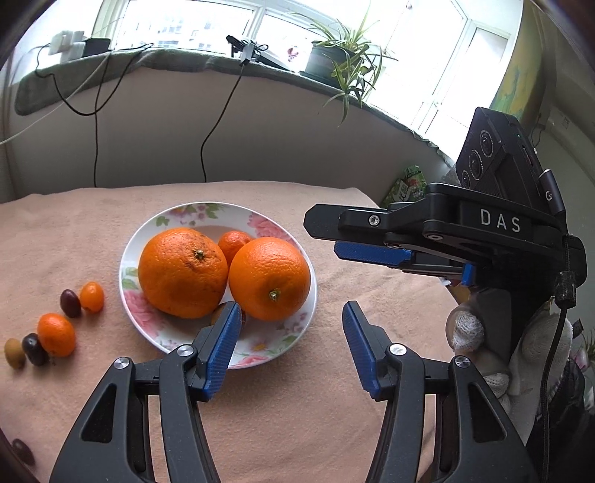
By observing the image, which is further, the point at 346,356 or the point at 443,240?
the point at 346,356

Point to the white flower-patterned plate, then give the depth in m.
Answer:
[164,223], 0.202 m

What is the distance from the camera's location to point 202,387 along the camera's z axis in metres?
0.06

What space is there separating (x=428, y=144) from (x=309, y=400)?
0.89m

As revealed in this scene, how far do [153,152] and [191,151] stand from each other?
3.08 inches

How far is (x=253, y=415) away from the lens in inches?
5.24

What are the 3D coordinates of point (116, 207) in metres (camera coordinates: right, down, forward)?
(-0.221, -0.050, 0.221)

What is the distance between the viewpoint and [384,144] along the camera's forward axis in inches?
24.27

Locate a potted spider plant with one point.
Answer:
(335, 60)

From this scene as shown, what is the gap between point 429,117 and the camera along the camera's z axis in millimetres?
1525

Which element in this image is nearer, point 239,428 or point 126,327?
point 239,428

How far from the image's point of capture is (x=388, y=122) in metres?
0.55

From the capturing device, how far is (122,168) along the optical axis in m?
0.33

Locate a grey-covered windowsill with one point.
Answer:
(179, 61)

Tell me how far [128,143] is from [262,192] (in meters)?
0.28

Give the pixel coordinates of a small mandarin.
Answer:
[234, 243]

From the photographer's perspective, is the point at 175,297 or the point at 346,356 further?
the point at 346,356

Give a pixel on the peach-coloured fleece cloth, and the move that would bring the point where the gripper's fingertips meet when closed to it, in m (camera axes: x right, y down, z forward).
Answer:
(372,297), offset (0.097, 0.027, 0.132)

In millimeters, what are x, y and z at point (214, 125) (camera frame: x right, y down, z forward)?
(-149, -232, 372)

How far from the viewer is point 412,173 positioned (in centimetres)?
73.5

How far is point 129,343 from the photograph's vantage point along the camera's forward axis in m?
0.14
